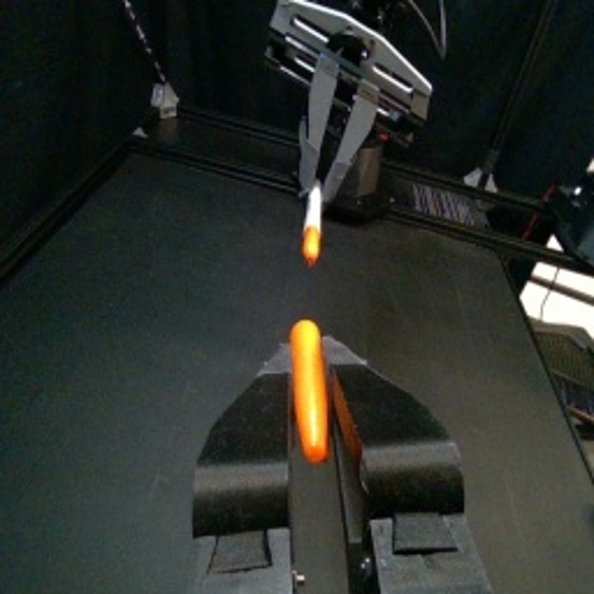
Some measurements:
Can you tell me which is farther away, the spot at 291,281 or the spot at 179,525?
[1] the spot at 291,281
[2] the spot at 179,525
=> [1] the spot at 291,281
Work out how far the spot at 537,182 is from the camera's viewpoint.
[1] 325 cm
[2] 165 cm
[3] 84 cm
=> [3] 84 cm
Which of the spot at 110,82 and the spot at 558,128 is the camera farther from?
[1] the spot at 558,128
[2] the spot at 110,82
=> [1] the spot at 558,128
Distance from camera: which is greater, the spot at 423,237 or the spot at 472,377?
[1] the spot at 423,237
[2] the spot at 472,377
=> [1] the spot at 423,237
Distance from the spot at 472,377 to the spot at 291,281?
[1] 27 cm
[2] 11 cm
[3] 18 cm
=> [1] 27 cm
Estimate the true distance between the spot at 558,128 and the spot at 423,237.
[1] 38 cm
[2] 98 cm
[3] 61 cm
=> [1] 38 cm
